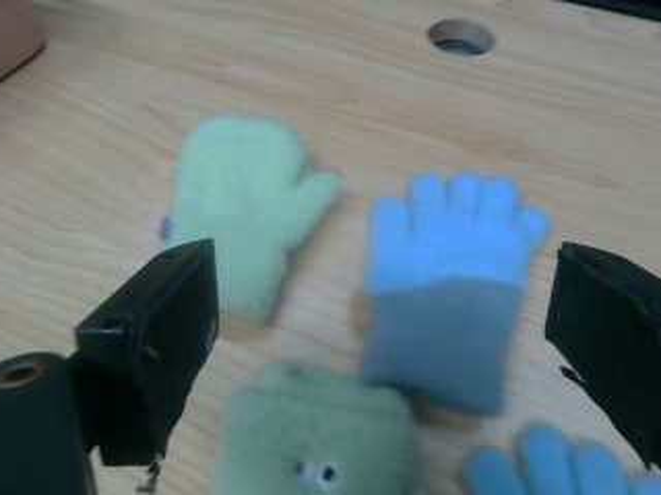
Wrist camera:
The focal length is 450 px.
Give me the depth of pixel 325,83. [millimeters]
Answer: Approximately 302 millimeters.
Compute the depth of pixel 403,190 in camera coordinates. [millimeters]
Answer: Pixel 403,190 sits about 248 millimeters away.
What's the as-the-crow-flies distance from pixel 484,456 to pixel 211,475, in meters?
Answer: About 0.103 meters.
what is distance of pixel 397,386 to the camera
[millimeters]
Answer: The depth is 172 millimeters.
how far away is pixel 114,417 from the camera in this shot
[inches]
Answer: Roughly 2.7 inches from the viewpoint.
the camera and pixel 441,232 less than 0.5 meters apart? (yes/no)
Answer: yes
